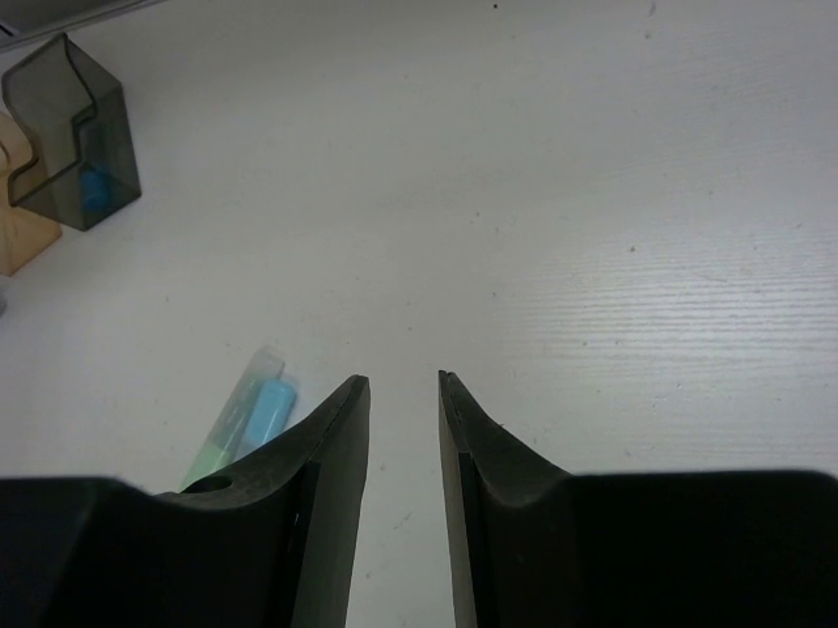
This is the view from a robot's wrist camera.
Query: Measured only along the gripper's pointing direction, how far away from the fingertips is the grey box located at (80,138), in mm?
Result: About 312 mm.
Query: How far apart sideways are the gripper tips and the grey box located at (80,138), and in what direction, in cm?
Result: 27.9 cm to the left.
